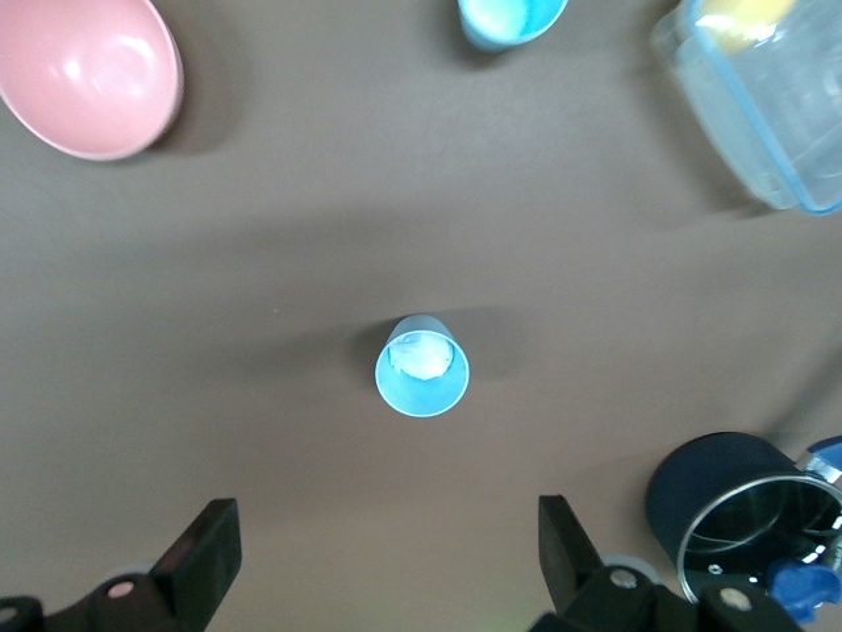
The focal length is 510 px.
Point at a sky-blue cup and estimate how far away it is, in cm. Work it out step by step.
Position in the image: (416, 398)
Edge pixels: (388, 402), (453, 337)
Apparent span = sqrt((453 - 388)^2 + (402 - 337)^2) = 92 px
Physical span ≈ 8.3 cm
Depth = focal length * physical span / apparent span = 510 * 8.3 / 92 = 46.0 cm
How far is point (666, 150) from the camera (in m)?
0.447
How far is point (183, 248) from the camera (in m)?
0.462
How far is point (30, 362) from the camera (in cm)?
49.0
